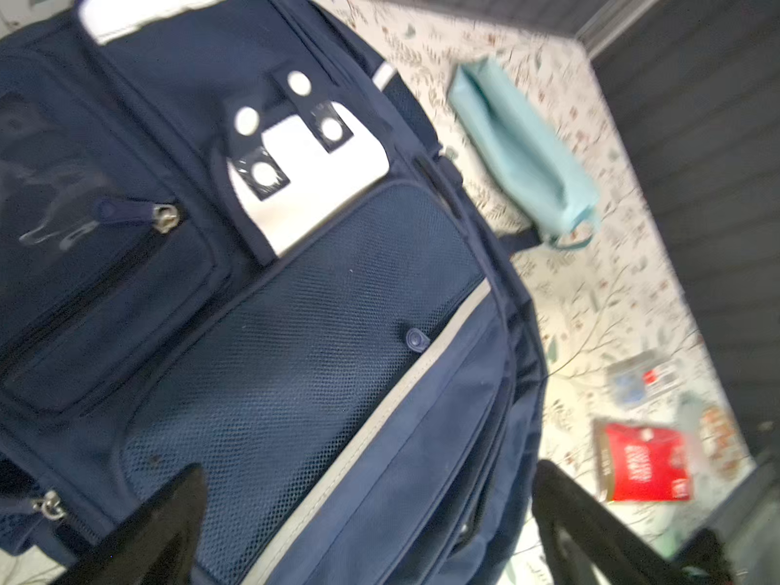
**Question:** Gripper fingertips to the zip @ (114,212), straight line: at most 0.2 meters?
**Answer:** Yep.

**Question:** Would the gripper fingertips undershoot the light blue pouch given a forward move of 0.16 meters?
**Answer:** Yep.

**Question:** What horizontal direction, left or right, takes the zip to the light blue pouch in this picture?
**Answer:** right

